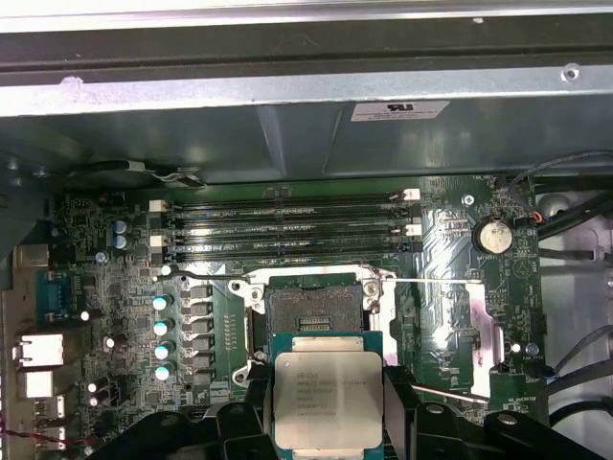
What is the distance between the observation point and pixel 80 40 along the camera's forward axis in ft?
0.284

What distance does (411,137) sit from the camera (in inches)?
6.37

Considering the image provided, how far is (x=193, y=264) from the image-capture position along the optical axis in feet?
0.772

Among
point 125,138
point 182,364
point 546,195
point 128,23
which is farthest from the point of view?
point 546,195

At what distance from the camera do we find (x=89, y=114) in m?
0.090

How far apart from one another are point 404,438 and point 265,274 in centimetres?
14.2

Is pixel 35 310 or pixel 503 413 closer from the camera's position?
pixel 503 413

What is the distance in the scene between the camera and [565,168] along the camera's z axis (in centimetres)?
24.3

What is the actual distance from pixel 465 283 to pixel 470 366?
0.172 ft

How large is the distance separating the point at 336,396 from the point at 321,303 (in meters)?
0.091

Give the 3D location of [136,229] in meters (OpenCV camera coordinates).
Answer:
(-0.106, -0.003, 0.236)

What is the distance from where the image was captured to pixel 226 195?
0.778 feet

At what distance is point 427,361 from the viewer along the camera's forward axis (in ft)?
0.774

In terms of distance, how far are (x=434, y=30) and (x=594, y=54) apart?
0.039m

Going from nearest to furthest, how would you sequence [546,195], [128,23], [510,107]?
1. [128,23]
2. [510,107]
3. [546,195]

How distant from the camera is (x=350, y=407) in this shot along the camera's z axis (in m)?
0.143

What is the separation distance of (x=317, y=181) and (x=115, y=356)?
166 millimetres

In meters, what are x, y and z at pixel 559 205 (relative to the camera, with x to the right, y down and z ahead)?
(0.172, -0.020, 0.255)

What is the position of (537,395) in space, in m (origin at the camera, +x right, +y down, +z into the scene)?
(0.139, 0.096, 0.225)

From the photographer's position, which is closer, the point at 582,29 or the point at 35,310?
the point at 582,29

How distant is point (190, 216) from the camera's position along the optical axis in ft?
0.768

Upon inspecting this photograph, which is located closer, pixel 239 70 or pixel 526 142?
pixel 239 70

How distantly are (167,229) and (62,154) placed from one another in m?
0.072
